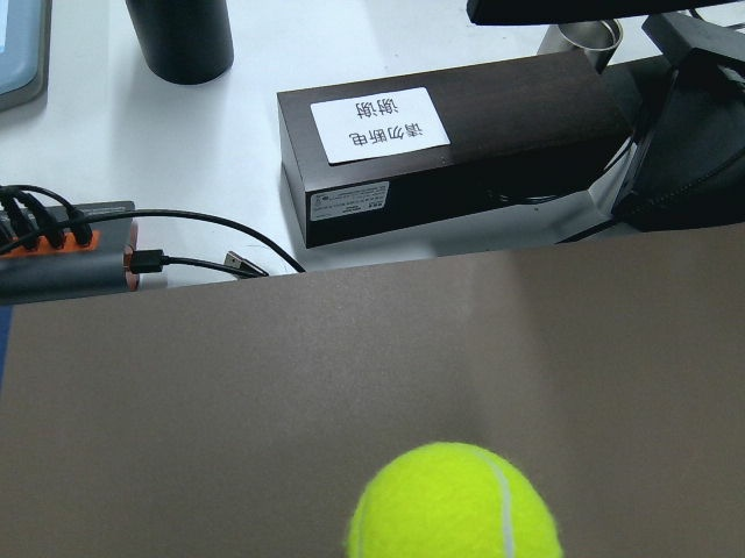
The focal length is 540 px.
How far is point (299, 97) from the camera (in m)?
0.354
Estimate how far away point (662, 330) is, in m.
0.263
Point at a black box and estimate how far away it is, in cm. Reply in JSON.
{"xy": [454, 152], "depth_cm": 34.4}
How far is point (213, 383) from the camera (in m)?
0.229
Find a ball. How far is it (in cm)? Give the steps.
Location: (454, 503)
Edges: (359, 499), (543, 499)
Size in pixels = 543 - 359 = 184 px
Physical size ≈ 6.1 cm
Distance = focal length * physical size / size in pixels = 540 * 6.1 / 184 = 17.9 cm
